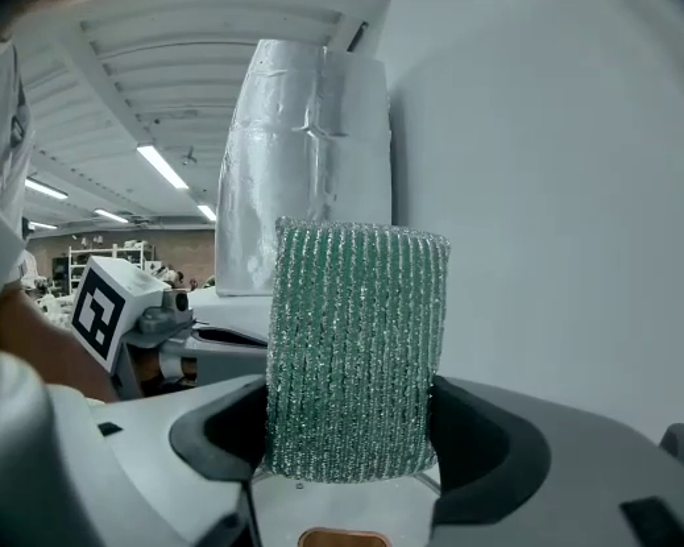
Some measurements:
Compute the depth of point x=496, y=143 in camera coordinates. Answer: ~25 cm.
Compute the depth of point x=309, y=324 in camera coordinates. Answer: ~10 cm.
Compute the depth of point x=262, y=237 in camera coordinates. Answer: ~35 cm.
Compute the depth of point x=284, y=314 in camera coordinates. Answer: ~10 cm.
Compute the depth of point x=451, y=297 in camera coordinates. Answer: ~35 cm.
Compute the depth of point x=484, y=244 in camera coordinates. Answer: ~29 cm.
